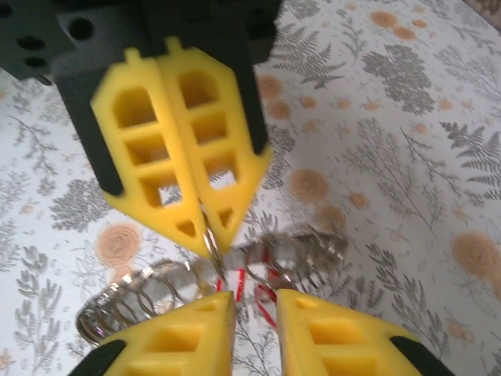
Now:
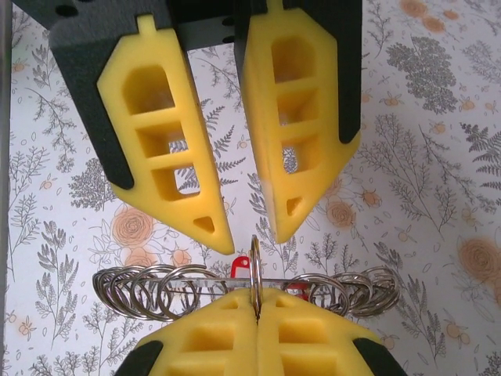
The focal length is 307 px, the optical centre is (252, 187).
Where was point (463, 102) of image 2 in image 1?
[441, 102]
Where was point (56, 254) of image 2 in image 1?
[37, 280]
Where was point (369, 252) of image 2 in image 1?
[361, 254]
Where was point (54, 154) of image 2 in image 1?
[35, 178]
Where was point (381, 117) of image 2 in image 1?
[362, 121]
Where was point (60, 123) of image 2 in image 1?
[41, 147]
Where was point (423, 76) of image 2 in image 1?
[399, 80]
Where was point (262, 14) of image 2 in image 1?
moved
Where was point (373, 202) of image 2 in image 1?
[362, 204]
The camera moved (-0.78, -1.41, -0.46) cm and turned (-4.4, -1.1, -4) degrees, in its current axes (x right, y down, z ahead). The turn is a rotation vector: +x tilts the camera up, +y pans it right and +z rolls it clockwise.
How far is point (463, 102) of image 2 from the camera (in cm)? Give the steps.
Same point in image 1: (441, 102)
Lens distortion: small
Corrected for the turn = (441, 102) rotated by (4.4, 1.1, 4) degrees = (460, 89)
Parallax in y = 89 - 102 = -13 px
Pixels from centre = 89 - 187 = -98 px
Depth = (focal length * move down - pixels from centre * move ahead) / parallax = (307 * (-1.41) - (-98) * (-0.46)) / (-13) = (-432.87 - 45.08) / (-13) = -477.95 / (-13) = 36.8 cm
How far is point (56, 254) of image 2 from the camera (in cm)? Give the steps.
Same point in image 1: (37, 280)
Lens distortion: small
Corrected for the turn = (37, 280) rotated by (4.4, 1.1, 4) degrees = (44, 239)
Parallax in y = 239 - 254 = -15 px
Pixels from centre = 239 - 187 = 52 px
Depth = (focal length * move down - pixels from centre * move ahead) / parallax = (307 * (-1.41) - 52 * (-0.46)) / (-15) = (-432.87 - (-23.92)) / (-15) = -408.95 / (-15) = 27.3 cm
